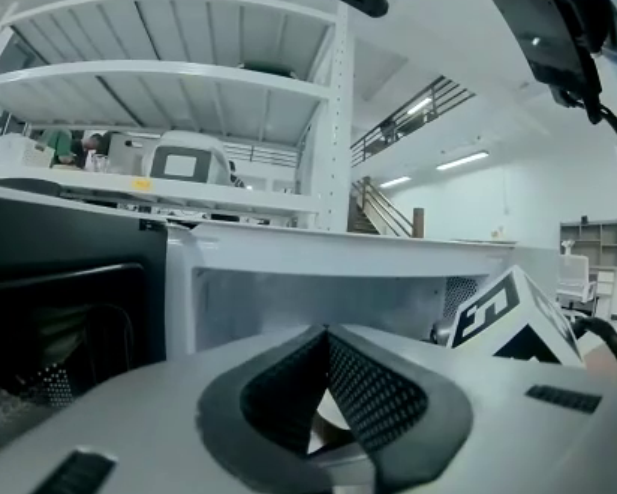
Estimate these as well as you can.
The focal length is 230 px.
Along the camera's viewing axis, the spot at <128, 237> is 91 millimeters out.
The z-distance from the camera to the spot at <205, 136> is 785 millimeters.
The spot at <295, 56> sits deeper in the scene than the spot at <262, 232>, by 804 millimeters.
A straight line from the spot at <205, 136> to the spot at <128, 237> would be 873 millimeters long.
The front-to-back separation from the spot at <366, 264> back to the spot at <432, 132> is 3174 millimeters.
